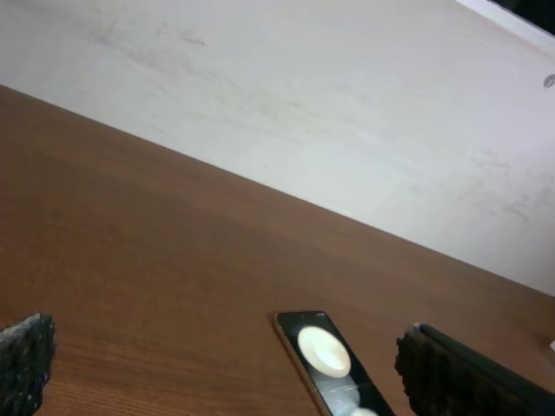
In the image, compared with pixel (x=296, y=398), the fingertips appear higher.
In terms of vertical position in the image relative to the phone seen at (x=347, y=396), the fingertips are further up.
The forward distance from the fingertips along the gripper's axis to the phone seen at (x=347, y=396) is 6 inches.
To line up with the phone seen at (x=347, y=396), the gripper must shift right.
